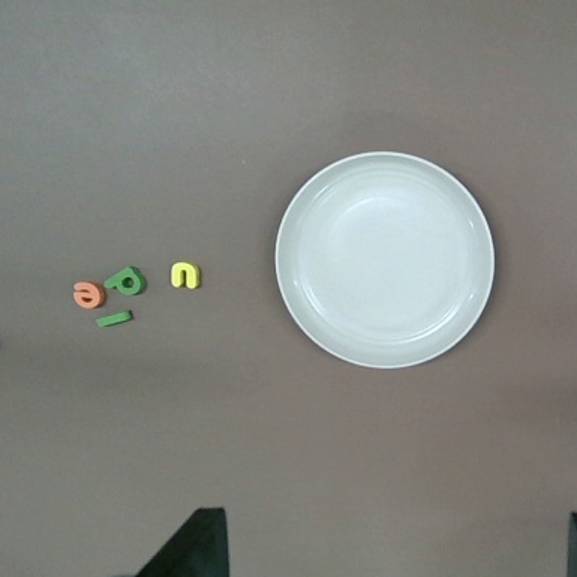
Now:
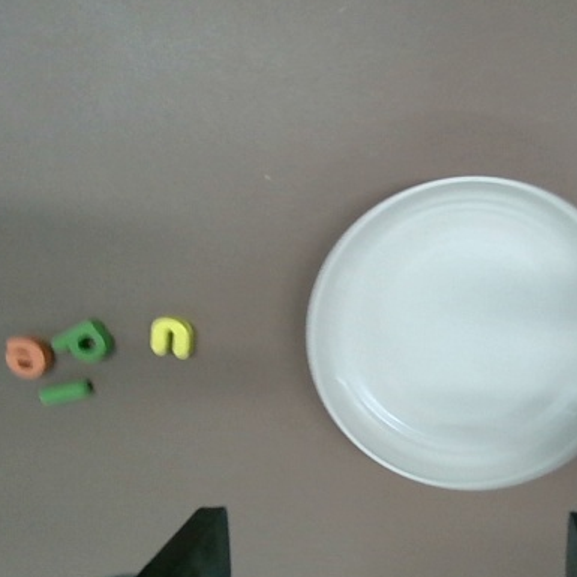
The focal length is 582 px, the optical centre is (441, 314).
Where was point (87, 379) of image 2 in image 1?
[129, 310]
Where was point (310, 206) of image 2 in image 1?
[274, 179]
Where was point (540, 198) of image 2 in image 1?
[423, 165]
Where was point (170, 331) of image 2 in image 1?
[183, 271]
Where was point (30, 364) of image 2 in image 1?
[90, 299]
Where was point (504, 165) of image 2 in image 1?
[401, 145]
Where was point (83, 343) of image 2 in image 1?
[125, 283]
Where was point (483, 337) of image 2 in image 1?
[396, 263]
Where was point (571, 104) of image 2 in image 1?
[442, 101]
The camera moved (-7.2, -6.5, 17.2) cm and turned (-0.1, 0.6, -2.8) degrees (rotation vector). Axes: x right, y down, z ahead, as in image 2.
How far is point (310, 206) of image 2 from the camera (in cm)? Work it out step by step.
Same point in image 1: (274, 179)
Lens distortion: small
With the camera's turn undone = (274, 179) rotated by (0.1, -0.6, 2.8) degrees = (274, 169)
Disparity in y = 169 − 206 = -37 px
Pixels from centre = 169 − 314 = -145 px
Depth = (focal length × move down − pixels from centre × move ahead) / disparity = (582 × (-6.5) − (-145) × 17.2) / (-37) = (-3783 − (-2494)) / (-37) = -1289 / (-37) = 34.8 cm
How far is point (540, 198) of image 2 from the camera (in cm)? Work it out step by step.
Same point in image 1: (423, 165)
Lens distortion: small
With the camera's turn undone = (423, 165) rotated by (0.1, -0.6, 2.8) degrees = (424, 163)
Disparity in x = 424 − 540 = -116 px
Pixels from centre = 424 − 441 = -17 px
Depth = (focal length × move right − pixels from centre × move ahead) / disparity = (582 × (-7.2) − (-17) × 17.2) / (-116) = (-4190.4 − (-292.4)) / (-116) = -3898 / (-116) = 33.6 cm
